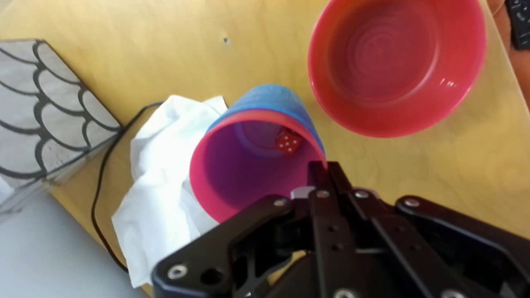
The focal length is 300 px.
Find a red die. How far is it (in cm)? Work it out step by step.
Pixel: (290, 140)
Opposite edges: (278, 136), (298, 147)
Apparent span = √((298 - 278)² + (147 - 136)²) = 23 px
True span ≈ 1.9 cm
Distance = focal length · true span / apparent span = 300 · 1.9 / 23 = 24.8 cm
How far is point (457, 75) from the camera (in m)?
0.23
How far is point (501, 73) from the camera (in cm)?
25.7
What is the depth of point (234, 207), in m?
0.19
